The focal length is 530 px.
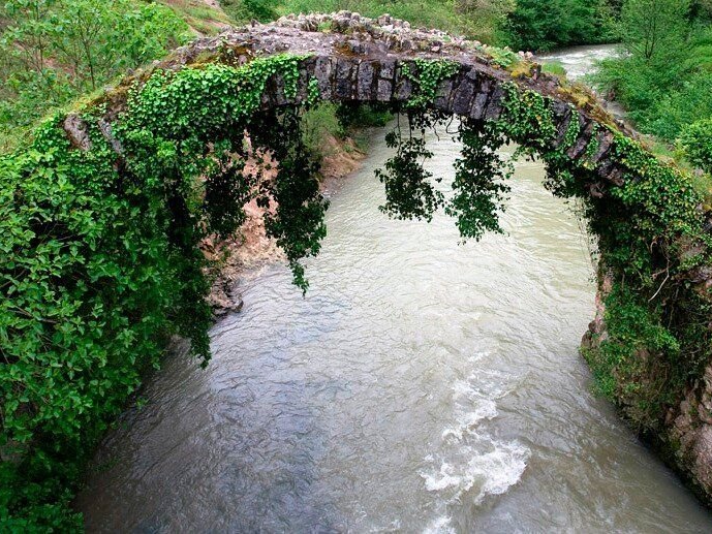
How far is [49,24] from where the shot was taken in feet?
30.3

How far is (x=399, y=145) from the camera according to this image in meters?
9.30

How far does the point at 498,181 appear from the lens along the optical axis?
18.5 m

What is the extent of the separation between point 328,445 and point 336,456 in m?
0.29

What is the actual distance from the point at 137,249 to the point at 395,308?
7072 mm

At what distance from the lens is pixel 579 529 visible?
7645 mm

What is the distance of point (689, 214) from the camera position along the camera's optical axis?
7.25m

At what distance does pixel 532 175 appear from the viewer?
1964 centimetres

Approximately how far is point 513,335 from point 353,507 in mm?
5471

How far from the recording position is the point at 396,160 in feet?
31.6

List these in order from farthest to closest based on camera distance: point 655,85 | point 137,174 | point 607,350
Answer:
1. point 655,85
2. point 607,350
3. point 137,174

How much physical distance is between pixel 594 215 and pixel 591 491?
14.4 feet

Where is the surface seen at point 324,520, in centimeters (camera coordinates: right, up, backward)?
(-47, -384, -798)

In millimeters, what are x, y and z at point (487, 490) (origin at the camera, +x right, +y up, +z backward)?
(2064, -3509, -8233)

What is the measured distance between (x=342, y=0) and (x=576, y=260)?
18.4 metres

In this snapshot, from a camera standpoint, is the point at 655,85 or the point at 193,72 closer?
the point at 193,72

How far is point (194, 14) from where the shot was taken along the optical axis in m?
25.7

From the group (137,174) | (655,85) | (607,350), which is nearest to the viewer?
(137,174)

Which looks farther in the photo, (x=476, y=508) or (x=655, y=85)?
(x=655, y=85)

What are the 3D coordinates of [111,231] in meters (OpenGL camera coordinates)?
(-3.19, 0.46, -6.88)

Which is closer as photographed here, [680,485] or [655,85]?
[680,485]

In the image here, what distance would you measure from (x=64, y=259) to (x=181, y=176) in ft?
6.38

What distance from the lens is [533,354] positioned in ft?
36.5
